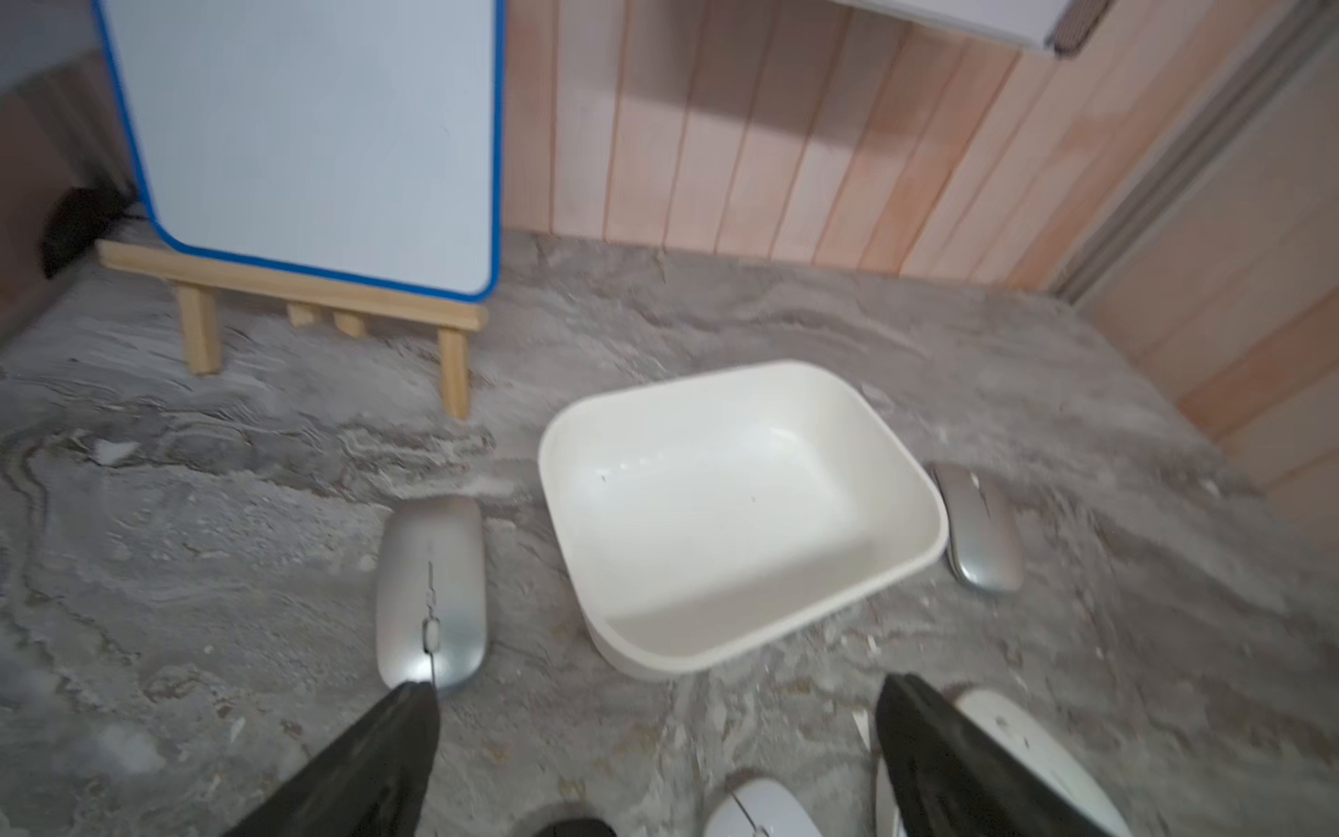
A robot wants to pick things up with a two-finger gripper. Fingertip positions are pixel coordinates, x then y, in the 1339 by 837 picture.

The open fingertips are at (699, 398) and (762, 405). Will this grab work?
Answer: No

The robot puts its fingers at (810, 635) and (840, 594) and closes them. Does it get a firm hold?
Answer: No

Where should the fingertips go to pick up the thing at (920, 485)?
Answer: [[810, 585], [842, 644]]

